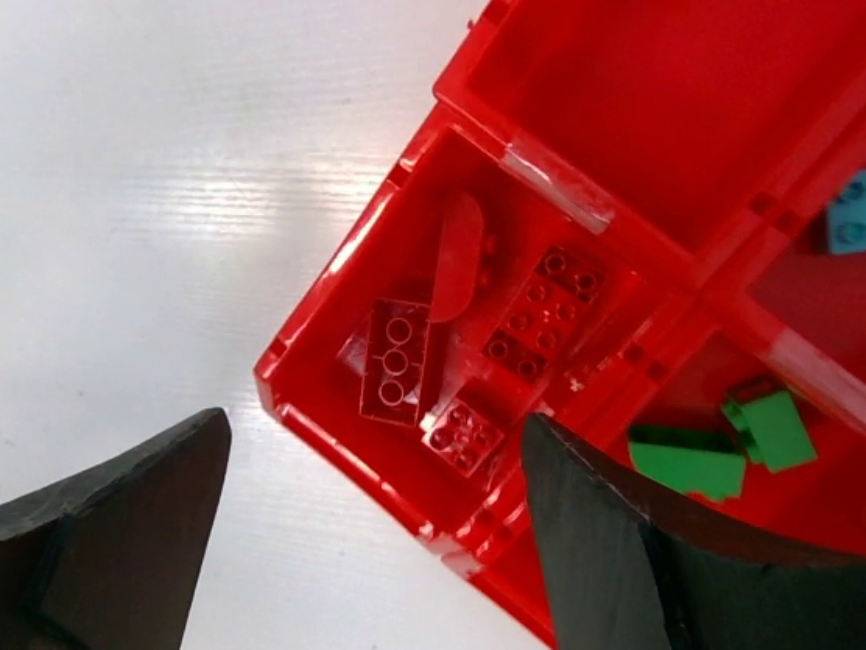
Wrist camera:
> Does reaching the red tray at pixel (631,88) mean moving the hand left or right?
Right
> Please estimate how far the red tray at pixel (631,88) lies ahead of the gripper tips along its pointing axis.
18.3cm
